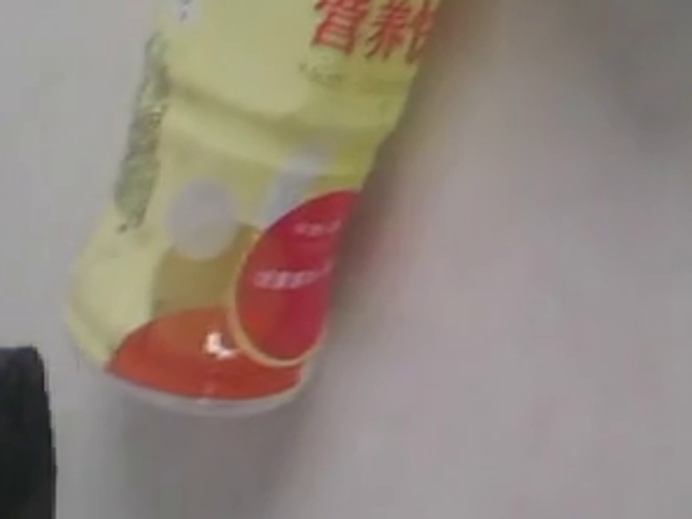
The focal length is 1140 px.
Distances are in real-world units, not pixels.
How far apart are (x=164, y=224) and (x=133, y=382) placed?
0.122 feet

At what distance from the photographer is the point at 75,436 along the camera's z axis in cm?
37.6

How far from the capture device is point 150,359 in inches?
10.79

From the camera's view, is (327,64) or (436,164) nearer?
(327,64)

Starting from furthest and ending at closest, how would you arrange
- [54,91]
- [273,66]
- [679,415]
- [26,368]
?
1. [54,91]
2. [679,415]
3. [273,66]
4. [26,368]

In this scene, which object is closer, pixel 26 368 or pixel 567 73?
pixel 26 368

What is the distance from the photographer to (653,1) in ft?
0.88

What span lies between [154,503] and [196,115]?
0.15 m

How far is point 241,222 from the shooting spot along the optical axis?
0.871 ft

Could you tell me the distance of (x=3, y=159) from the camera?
36.7cm

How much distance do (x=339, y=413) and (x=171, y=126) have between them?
0.11 metres

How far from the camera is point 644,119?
0.28m

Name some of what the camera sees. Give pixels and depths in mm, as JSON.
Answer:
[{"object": "yellow bottle", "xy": [290, 73], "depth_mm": 249}]

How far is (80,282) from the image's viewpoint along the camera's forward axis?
28.7 centimetres

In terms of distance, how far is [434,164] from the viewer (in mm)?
303

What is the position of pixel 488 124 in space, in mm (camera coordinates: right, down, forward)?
(37, -35, 293)

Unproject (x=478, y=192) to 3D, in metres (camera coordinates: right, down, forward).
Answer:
(0.035, -0.017, 0.299)
